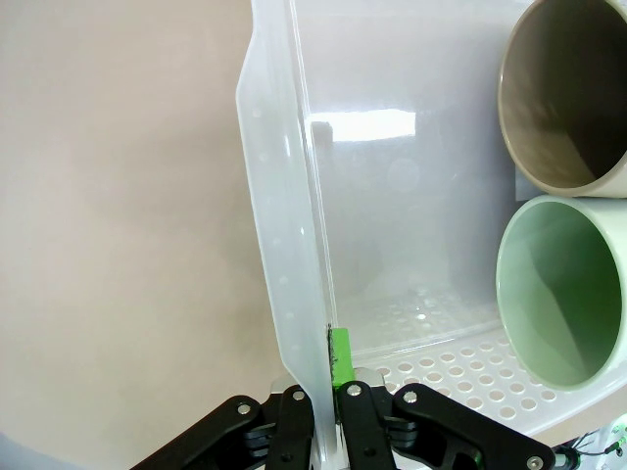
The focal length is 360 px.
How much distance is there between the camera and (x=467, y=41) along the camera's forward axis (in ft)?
0.522

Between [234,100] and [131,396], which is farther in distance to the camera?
[131,396]

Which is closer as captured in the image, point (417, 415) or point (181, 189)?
point (417, 415)

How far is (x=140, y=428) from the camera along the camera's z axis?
0.746 feet

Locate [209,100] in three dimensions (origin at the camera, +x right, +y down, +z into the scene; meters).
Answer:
(-0.053, -0.071, 0.166)

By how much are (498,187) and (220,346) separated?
7.41 inches

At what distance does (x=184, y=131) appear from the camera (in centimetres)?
17.0

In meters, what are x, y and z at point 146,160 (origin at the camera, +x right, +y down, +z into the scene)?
(-0.090, -0.043, 0.174)

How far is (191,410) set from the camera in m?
0.219

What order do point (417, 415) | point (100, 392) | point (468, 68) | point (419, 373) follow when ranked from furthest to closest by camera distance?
point (100, 392) > point (419, 373) > point (468, 68) > point (417, 415)

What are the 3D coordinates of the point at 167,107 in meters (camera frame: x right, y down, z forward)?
(-0.076, -0.070, 0.166)

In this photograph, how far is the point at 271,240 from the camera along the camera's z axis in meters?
0.086

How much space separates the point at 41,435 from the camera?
0.797 ft

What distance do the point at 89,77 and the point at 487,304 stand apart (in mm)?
277

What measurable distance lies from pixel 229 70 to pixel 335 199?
86 mm

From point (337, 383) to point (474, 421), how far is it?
1.77 inches

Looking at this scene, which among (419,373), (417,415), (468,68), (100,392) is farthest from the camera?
(100,392)

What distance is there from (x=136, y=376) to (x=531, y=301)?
0.256 m

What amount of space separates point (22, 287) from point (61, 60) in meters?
0.162

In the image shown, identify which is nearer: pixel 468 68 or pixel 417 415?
pixel 417 415

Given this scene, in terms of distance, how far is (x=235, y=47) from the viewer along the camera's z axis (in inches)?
6.24

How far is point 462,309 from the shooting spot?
20.3 centimetres

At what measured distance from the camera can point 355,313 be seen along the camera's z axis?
200 millimetres
